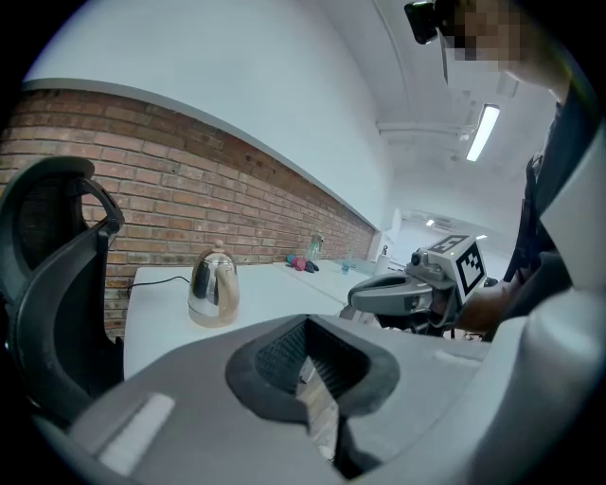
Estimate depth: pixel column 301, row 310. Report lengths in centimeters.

Pixel column 301, row 310 sits about 56.2 cm away.

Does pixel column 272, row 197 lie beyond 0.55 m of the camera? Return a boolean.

true

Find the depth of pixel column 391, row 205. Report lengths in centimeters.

Close to 311.4 cm.

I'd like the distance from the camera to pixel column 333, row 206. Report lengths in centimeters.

Somewhere near 153.7 cm.

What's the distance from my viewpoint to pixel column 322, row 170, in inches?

Looks like 40.3 in.

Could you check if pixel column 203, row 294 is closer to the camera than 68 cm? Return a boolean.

true

